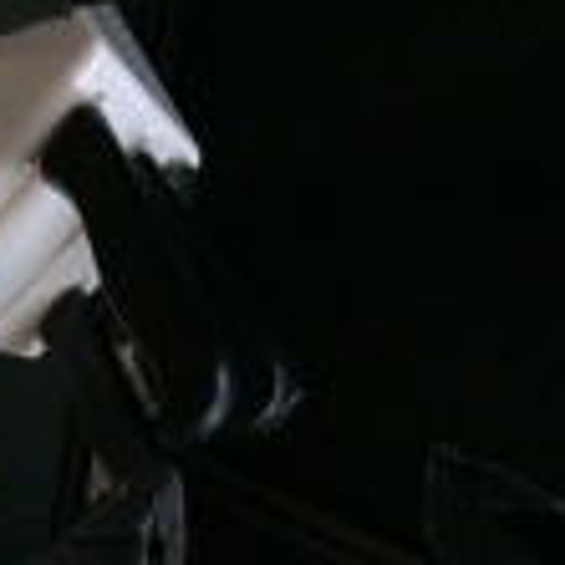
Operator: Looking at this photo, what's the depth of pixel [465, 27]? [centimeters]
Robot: Approximately 44.0 cm.
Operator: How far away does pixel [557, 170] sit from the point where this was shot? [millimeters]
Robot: The camera is 432 mm from pixel [557, 170].
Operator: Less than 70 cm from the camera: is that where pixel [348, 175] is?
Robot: yes
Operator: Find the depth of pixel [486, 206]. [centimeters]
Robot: Approximately 44.4 cm.
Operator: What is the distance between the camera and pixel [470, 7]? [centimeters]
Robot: That's 43.9 cm.
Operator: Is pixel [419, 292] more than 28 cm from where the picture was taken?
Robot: yes
